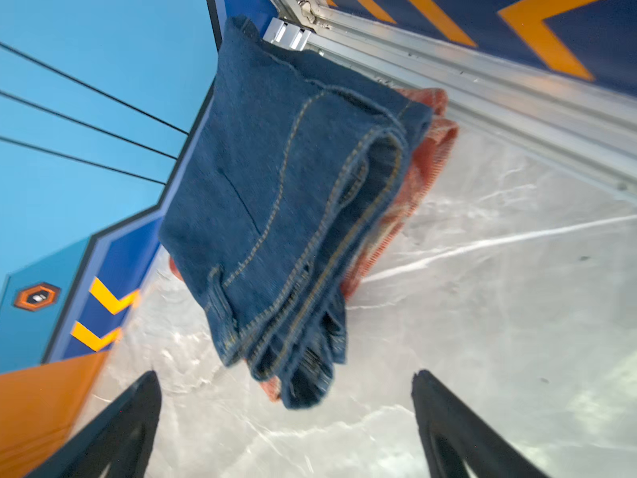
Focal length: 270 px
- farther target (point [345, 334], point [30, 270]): Point [30, 270]
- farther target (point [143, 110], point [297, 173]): Point [143, 110]
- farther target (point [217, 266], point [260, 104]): Point [217, 266]
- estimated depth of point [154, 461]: 0.334 meters
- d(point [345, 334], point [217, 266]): 0.098 meters
